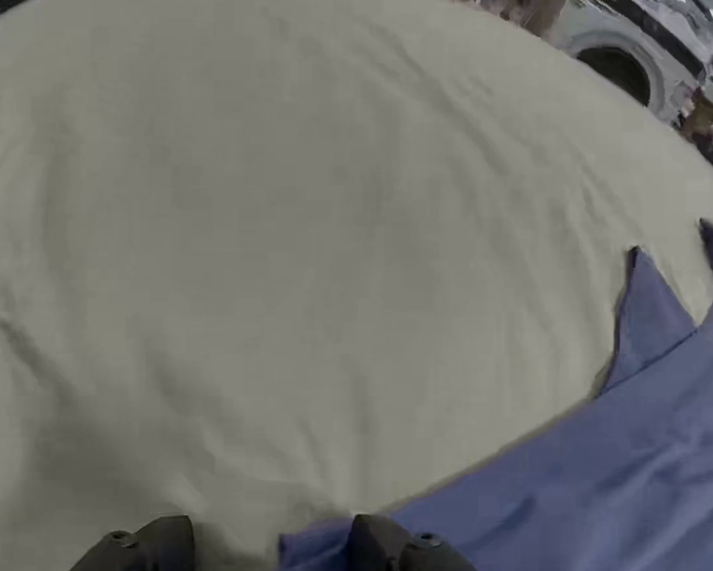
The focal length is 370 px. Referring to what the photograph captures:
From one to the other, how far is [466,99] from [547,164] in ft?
0.243

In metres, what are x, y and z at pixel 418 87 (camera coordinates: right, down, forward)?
(0.050, -0.141, 0.249)

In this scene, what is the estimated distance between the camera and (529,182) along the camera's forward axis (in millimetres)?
218

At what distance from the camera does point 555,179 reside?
233 mm

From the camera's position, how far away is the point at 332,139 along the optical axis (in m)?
0.189

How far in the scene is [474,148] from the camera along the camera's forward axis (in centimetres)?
21.9

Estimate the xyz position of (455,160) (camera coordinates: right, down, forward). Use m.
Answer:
(0.057, -0.070, 0.205)

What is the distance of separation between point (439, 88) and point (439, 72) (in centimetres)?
3.0

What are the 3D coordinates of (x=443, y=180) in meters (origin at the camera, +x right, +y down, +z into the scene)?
(0.046, -0.055, 0.193)

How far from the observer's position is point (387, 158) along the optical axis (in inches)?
7.47

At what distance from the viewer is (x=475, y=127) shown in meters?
0.236

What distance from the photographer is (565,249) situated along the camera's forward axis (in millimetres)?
197

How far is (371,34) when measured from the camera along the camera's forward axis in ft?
0.916

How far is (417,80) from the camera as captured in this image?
25.5 centimetres

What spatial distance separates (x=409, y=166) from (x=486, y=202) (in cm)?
4.4
